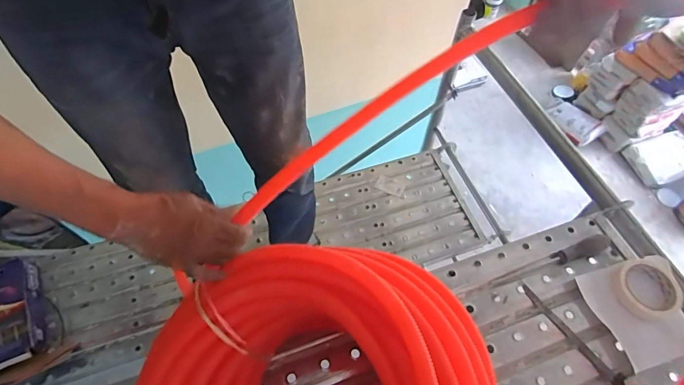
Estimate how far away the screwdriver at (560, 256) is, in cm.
69.3
